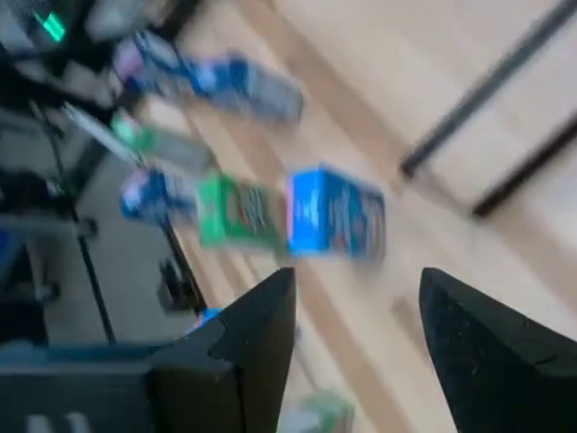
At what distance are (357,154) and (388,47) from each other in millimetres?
122

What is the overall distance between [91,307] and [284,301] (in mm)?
2349

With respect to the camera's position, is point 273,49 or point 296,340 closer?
point 296,340

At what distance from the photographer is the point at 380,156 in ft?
1.450

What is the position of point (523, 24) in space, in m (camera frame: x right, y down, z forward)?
(0.204, -0.167, 0.321)

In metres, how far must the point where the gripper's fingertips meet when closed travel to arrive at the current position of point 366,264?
0.331

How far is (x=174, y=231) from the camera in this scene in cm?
66.6

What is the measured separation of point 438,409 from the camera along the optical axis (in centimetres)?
35.4

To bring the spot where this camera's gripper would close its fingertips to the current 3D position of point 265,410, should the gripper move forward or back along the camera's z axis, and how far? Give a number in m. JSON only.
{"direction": "back", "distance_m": 0.035}

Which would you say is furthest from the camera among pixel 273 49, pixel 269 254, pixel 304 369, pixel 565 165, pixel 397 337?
pixel 273 49

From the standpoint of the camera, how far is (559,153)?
0.317 metres

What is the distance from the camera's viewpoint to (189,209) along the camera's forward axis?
0.559m

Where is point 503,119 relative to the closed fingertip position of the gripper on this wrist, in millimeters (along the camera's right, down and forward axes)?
(163, -102, 209)

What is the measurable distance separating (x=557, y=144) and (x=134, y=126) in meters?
0.505

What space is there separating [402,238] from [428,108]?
135 mm

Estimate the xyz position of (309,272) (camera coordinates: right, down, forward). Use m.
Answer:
(0.027, 0.068, 0.478)

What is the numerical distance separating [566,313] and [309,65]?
1.379 ft

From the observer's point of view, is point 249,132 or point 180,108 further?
point 180,108

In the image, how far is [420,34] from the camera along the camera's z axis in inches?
15.20

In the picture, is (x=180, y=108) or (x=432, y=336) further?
(x=180, y=108)

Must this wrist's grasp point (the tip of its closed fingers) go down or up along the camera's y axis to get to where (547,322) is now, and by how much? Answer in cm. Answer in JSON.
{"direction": "down", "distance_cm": 7.1}

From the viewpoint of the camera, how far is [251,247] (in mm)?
454

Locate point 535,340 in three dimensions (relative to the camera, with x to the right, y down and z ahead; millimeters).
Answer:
(42, 21, 62)

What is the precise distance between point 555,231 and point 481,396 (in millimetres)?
313

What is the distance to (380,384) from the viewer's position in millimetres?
395

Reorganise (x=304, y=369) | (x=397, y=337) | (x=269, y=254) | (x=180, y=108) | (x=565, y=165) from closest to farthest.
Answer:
(x=565, y=165), (x=397, y=337), (x=304, y=369), (x=269, y=254), (x=180, y=108)

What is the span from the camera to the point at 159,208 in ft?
1.761
